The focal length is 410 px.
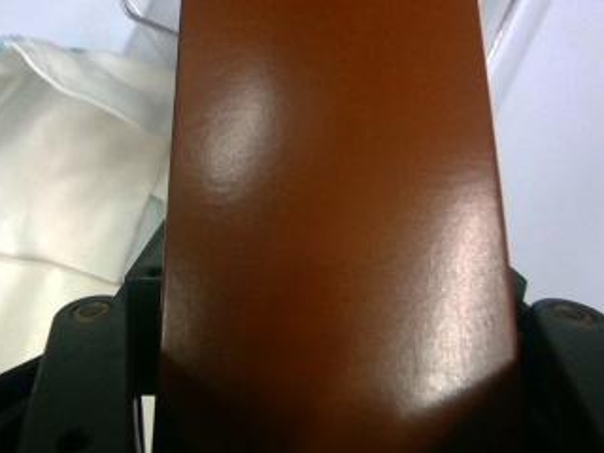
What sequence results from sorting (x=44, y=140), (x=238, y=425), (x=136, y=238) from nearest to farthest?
(x=238, y=425) → (x=44, y=140) → (x=136, y=238)

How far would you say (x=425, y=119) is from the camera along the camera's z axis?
76mm

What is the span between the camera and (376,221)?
0.072 metres

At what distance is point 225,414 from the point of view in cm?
6.6

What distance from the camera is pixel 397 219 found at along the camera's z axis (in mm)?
72

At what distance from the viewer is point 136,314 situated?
0.252ft

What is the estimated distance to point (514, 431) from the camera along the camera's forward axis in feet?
0.225

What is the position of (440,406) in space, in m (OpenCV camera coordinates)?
(0.022, 0.029, 0.068)

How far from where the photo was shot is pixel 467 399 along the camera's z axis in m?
0.068

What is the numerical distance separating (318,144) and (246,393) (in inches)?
1.74

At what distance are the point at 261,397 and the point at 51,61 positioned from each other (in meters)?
0.133

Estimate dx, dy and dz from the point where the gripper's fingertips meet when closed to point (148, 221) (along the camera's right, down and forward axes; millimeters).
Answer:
(-92, -5, 125)

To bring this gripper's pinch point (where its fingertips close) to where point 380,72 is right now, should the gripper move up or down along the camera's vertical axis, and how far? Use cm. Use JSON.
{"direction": "up", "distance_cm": 3.0}

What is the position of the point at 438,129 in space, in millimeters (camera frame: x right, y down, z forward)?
(24, -17, 76)

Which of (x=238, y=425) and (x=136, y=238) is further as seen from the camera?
(x=136, y=238)

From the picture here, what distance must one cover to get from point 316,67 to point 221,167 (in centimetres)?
2.6

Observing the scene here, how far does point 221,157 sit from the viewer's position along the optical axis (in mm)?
72

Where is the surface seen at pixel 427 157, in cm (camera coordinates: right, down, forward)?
(2.2, -1.2, 7.5)

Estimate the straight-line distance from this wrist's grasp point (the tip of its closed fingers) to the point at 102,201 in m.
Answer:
0.163

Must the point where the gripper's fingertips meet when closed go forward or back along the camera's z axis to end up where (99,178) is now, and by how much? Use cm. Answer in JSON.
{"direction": "forward", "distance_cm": 10.7}

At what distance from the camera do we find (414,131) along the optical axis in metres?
0.075

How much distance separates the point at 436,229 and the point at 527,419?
1.36 inches

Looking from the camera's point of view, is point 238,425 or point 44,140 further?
point 44,140

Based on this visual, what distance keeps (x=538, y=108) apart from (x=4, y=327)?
33.3 centimetres

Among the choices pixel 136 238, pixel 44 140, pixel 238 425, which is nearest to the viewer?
pixel 238 425

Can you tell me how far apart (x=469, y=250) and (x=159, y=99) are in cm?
13.6
